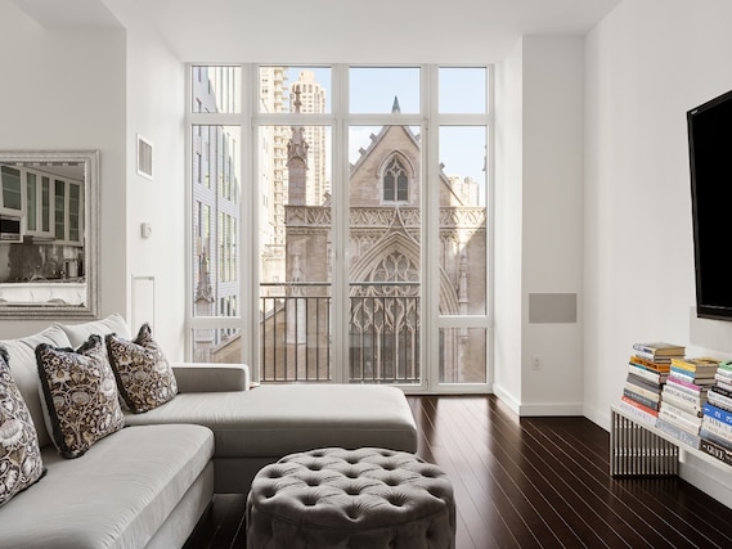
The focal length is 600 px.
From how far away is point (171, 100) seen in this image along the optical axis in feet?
17.3

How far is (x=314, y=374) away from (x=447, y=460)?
92.2 inches

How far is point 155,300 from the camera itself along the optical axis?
4.75 meters

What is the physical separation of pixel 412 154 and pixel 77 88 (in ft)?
9.60

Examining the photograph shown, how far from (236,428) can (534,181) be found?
3182 mm

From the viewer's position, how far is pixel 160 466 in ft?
7.06

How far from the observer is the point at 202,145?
5.67 meters

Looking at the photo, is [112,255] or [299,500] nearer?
[299,500]

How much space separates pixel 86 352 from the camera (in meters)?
2.58

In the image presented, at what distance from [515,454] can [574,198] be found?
7.12 feet

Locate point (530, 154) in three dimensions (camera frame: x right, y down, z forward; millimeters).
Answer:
(1323, -961, 4874)

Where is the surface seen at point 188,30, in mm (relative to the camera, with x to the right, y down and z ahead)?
(-1400, -1926, 4743)

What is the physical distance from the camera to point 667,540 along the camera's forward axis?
8.56 feet

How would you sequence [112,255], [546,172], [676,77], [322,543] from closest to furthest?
[322,543] → [676,77] → [112,255] → [546,172]

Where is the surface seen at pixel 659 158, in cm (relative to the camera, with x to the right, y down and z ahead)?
(175, -69, 363)

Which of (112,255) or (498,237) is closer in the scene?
(112,255)

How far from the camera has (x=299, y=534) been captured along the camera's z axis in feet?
6.07

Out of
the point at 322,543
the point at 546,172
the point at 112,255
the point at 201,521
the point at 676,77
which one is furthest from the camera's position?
the point at 546,172

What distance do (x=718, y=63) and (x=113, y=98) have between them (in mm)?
3634

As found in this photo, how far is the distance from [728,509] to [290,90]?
472 cm

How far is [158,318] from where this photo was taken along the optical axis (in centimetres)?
488

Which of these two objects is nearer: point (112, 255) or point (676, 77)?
point (676, 77)

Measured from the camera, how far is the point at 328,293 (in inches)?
226
